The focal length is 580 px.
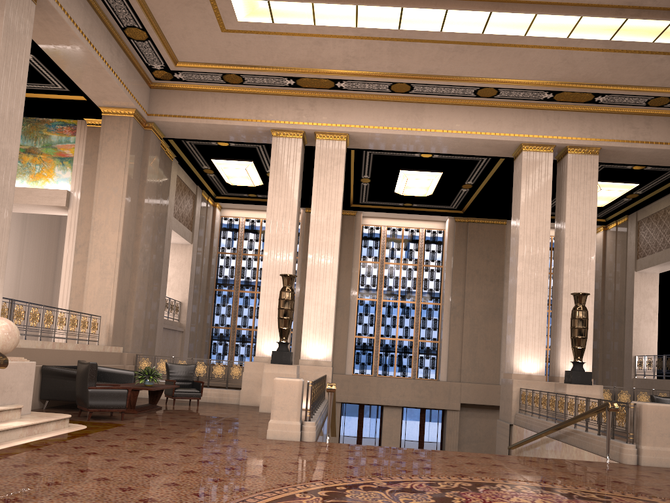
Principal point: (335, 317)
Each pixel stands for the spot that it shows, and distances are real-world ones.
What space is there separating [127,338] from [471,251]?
1190 centimetres

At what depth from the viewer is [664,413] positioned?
24.6 ft

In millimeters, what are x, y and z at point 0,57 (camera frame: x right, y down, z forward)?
(-4663, -3632, 8047)

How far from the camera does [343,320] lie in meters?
19.8

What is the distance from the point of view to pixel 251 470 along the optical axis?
5.40 metres

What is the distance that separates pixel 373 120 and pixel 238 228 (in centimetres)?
880

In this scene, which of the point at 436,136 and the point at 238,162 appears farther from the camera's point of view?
the point at 238,162

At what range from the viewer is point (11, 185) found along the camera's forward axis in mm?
8478

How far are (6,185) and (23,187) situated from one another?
18.5 feet

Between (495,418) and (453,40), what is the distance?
12.7 m

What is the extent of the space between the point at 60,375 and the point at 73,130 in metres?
7.09

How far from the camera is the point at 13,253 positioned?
1817cm

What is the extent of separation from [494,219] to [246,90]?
33.3ft

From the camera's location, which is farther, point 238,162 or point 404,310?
point 404,310

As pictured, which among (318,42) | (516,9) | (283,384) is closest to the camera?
(283,384)

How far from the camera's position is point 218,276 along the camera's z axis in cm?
2063

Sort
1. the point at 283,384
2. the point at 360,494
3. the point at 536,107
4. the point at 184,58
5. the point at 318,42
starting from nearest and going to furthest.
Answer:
the point at 360,494
the point at 283,384
the point at 318,42
the point at 184,58
the point at 536,107

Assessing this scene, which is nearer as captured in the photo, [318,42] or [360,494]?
[360,494]

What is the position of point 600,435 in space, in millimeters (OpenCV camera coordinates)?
(3900, 1731, 8453)

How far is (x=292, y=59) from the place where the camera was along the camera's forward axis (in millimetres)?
12058

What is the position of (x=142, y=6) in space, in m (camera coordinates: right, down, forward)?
(-3.49, -5.64, 10.45)

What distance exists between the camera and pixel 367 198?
19.0 meters

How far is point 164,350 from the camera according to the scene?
641 inches
